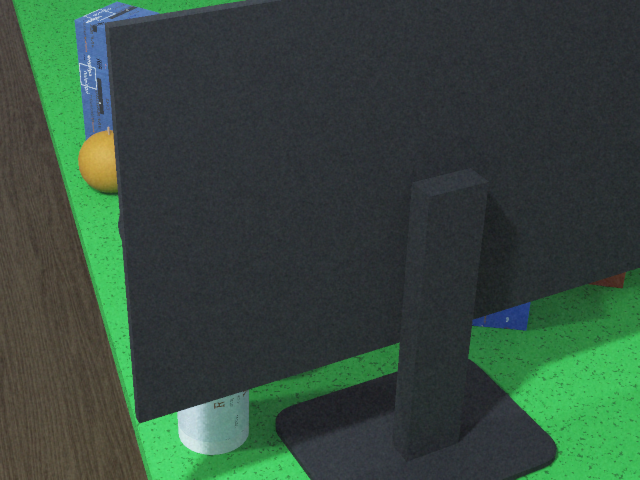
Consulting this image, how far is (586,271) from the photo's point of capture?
1.05 metres

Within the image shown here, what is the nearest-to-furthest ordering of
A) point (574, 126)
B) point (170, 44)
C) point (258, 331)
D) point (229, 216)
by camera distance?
1. point (170, 44)
2. point (229, 216)
3. point (258, 331)
4. point (574, 126)

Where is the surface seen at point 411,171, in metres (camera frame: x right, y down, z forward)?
(0.071, -0.053, 0.889)

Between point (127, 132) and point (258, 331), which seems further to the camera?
point (258, 331)

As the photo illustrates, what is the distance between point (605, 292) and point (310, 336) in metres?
0.47

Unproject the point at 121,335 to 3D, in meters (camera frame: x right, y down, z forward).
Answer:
(-0.204, 0.098, 1.180)

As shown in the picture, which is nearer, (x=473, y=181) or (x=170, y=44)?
(x=170, y=44)

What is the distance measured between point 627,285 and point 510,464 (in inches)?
13.77

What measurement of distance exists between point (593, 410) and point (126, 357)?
0.46m

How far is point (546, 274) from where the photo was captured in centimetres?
102.5

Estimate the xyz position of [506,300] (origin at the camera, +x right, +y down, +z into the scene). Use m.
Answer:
(0.165, 0.054, 1.017)

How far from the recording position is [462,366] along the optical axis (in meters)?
0.99

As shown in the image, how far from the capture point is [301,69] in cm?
79.4

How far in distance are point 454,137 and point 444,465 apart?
0.30 meters

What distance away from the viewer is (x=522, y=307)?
3.901 feet

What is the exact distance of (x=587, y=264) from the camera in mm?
1046

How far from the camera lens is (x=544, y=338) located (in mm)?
1194

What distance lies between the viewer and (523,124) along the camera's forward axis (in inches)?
36.29

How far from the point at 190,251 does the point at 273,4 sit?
187mm

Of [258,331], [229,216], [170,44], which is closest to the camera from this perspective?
[170,44]

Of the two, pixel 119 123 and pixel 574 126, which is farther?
pixel 574 126

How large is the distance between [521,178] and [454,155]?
8.0 cm

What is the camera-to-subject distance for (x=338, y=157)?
33.38 inches
